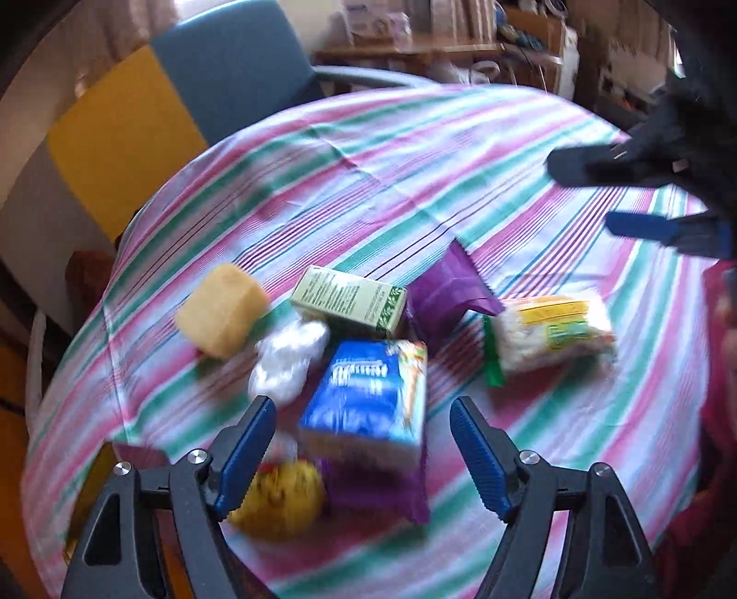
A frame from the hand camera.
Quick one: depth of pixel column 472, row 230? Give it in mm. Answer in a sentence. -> The estimated depth of pixel column 472, row 230 from the camera is 216 mm.
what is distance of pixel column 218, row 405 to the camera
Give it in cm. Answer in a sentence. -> The camera is separated from pixel column 218, row 405 by 18.1 cm.
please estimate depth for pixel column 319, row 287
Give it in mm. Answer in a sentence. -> The camera is separated from pixel column 319, row 287 by 177 mm.
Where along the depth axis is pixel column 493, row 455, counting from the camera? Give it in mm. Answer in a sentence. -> Along the camera's viewing axis, pixel column 493, row 455 is 73 mm out.
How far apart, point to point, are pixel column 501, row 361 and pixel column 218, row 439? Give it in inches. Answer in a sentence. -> The real-world distance between pixel column 501, row 361 and pixel column 218, row 439 is approximately 5.8 in.
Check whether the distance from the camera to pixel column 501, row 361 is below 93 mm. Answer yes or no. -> no
